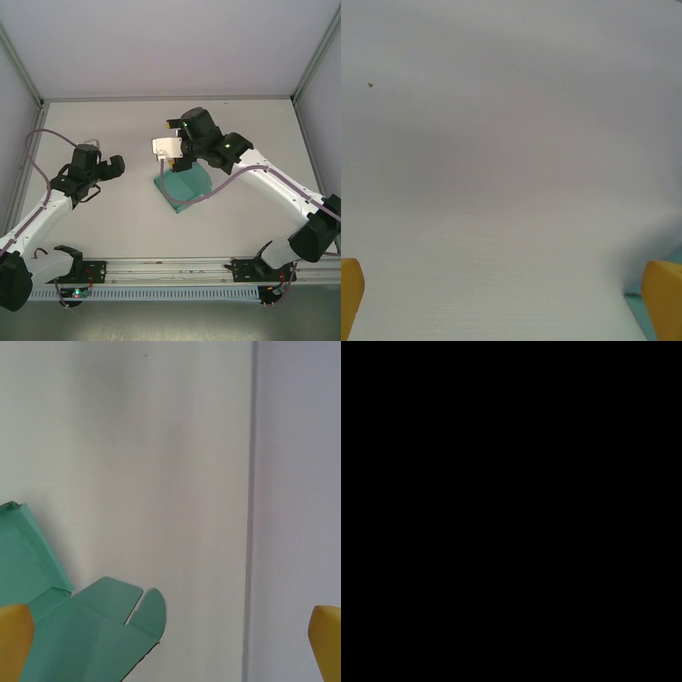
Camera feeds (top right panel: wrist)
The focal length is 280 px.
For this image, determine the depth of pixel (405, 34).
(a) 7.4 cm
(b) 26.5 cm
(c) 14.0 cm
b
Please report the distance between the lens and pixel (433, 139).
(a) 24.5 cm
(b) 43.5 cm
a
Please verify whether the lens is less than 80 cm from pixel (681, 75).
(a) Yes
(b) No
a
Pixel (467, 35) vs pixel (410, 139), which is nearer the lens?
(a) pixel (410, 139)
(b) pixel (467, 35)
a
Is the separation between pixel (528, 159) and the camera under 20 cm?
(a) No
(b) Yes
a
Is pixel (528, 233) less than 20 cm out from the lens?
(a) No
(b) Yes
a
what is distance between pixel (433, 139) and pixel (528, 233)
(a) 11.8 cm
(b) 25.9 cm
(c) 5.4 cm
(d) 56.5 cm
a
